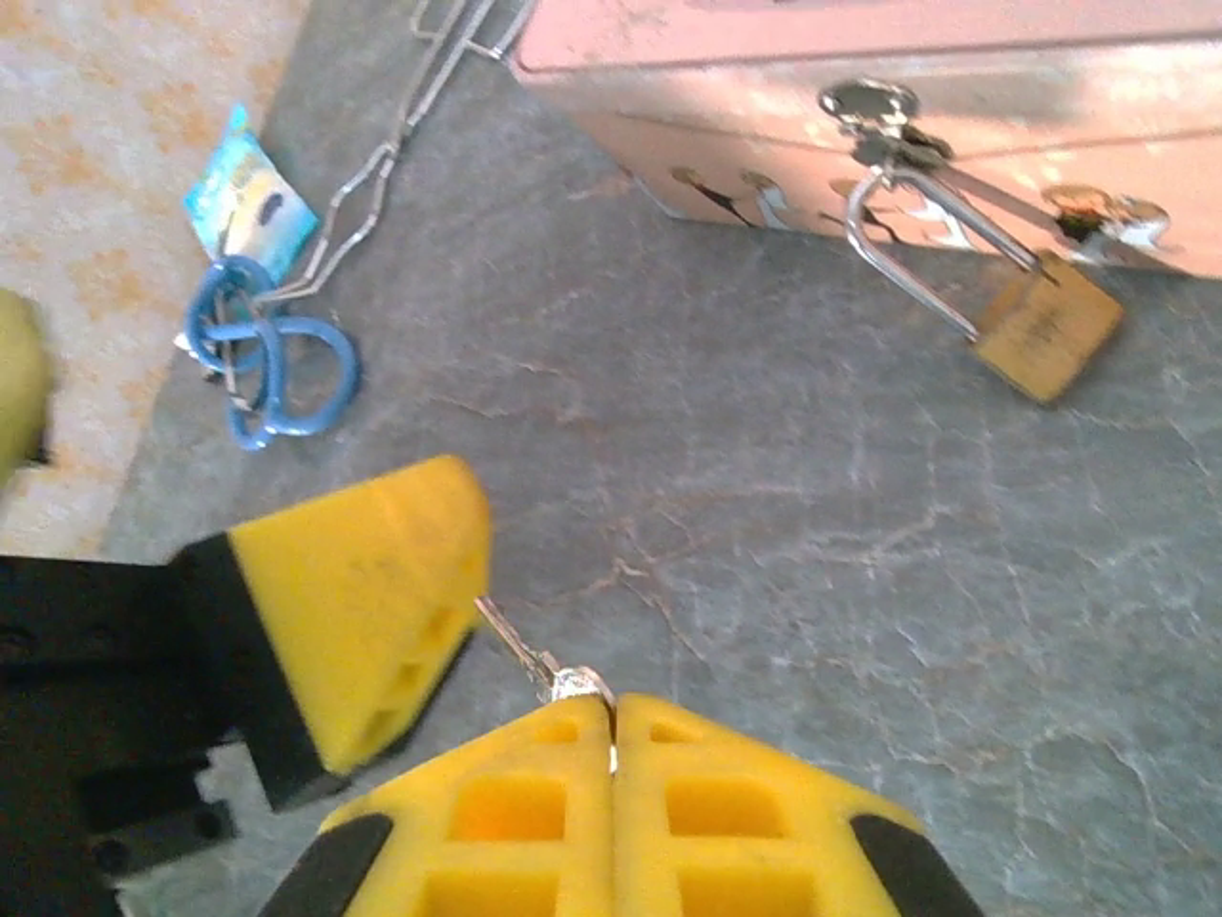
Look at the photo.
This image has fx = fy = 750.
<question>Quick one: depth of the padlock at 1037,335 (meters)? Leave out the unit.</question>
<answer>0.183</answer>
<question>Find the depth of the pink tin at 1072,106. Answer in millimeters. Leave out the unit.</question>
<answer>140</answer>
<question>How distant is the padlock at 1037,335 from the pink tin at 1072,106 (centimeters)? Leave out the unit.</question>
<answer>5.9</answer>
